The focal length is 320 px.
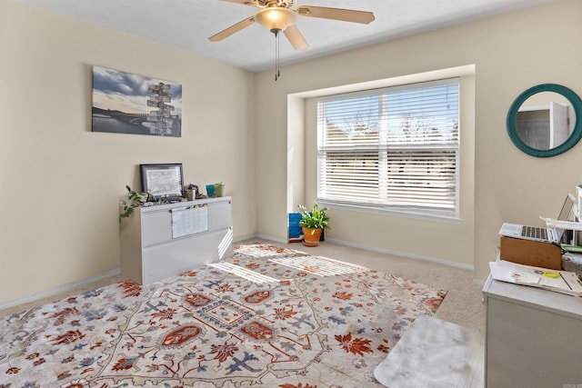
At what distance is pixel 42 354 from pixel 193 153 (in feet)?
8.93

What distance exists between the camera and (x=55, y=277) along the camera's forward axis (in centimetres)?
311

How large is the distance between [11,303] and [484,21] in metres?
5.12

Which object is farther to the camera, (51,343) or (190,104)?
(190,104)

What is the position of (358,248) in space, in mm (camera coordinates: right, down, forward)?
(978, 787, 4609)

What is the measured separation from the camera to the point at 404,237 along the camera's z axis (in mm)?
4223

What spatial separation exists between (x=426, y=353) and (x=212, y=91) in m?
3.96

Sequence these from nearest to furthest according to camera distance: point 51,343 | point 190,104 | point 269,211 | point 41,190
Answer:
1. point 51,343
2. point 41,190
3. point 190,104
4. point 269,211

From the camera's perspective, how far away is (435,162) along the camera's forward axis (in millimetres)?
3955

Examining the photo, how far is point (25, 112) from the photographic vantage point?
2.86m

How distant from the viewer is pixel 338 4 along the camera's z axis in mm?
2803

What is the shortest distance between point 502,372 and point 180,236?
3.08m

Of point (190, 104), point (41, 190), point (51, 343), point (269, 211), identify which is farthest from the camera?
point (269, 211)

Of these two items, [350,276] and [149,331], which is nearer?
[149,331]

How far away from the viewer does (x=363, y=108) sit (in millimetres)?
4508

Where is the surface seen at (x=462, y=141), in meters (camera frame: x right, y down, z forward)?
(2.01, -0.62, 3.75)

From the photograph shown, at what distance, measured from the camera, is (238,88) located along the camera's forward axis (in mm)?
4852

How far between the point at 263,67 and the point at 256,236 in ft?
8.74

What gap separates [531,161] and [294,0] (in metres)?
2.55

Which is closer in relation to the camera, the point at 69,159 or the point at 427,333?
the point at 427,333

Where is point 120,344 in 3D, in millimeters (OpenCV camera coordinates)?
(-1173, 1039, 2197)

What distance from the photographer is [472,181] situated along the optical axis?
3734 mm

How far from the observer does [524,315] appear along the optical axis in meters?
1.36
